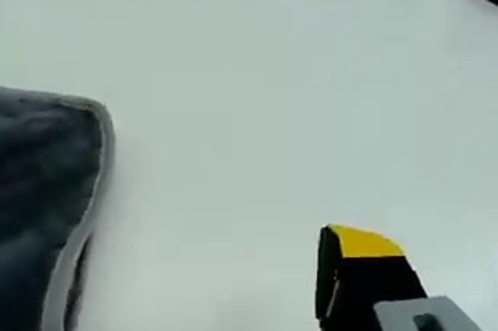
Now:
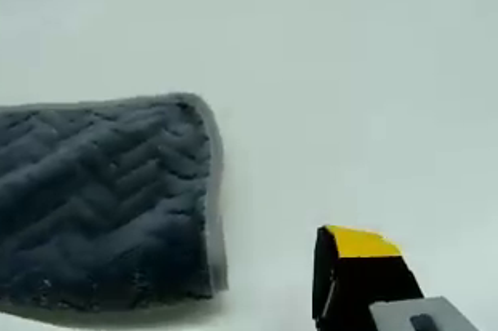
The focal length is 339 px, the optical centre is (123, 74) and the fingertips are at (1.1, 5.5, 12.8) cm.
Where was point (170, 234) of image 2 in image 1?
[20, 275]
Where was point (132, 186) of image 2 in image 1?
[3, 204]
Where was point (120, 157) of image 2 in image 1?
[2, 165]
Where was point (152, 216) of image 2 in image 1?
[13, 247]
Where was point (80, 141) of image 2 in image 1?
out of view
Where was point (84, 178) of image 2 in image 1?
out of view
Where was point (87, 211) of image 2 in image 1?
out of view
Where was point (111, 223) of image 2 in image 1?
out of view
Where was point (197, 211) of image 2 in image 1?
[51, 258]
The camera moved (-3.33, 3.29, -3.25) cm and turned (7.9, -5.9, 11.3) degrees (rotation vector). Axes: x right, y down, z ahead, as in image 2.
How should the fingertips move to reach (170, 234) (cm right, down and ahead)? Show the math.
In image 1: (20, 275)
Lens distortion: too large to triangulate
Estimated depth ≈ 12.8 cm
Right of the camera ≈ 1.9 cm
Down from the camera ≈ 6.6 cm
Offset = (right, down, depth) - fingertips = (1.9, 6.6, 12.8) - (1.1, 5.5, 12.8) = (0.8, 1.1, 0.0) cm
Between the fingers? maybe
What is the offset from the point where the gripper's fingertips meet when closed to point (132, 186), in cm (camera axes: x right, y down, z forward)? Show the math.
In image 1: (3, 204)
Lens distortion: too large to triangulate
Estimated depth ≈ 17.1 cm
Right of the camera ≈ 0.5 cm
Down from the camera ≈ 5.9 cm
Offset = (right, down, depth) - fingertips = (0.5, 5.9, 17.1) - (1.1, 5.5, 12.8) = (-0.6, 0.4, 4.3) cm
Between the fingers? no
